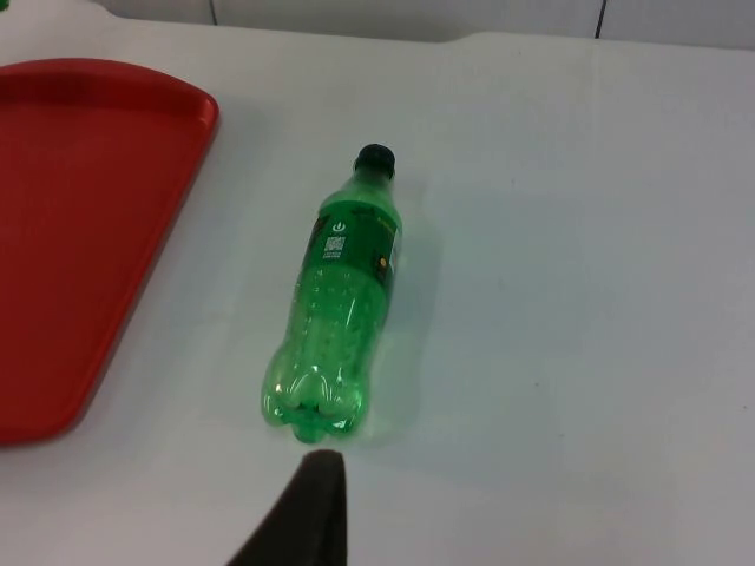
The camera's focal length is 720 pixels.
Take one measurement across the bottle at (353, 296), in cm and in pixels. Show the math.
Actual size ~ 6.0 cm
Opposite edges: (299, 279), (387, 308)
Size in pixels = sqrt((387 - 299)**2 + (308 - 279)**2) = 93 px
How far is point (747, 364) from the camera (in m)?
0.47
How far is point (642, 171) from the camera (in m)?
0.59
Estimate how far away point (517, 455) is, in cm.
42.9
